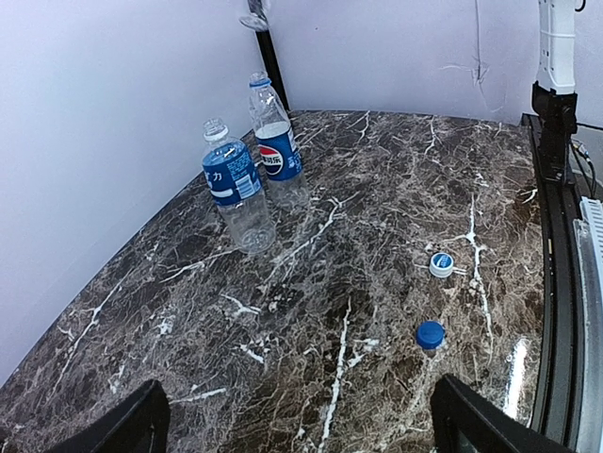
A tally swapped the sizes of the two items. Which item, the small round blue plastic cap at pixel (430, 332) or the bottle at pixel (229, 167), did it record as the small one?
The bottle.

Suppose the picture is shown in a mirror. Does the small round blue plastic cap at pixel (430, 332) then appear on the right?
No.

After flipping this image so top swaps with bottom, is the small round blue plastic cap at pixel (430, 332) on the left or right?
Right.

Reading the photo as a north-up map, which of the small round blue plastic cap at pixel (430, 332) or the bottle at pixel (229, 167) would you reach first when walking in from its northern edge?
The bottle.

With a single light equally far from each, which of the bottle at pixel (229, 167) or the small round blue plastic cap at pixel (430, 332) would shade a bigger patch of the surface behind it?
The bottle.

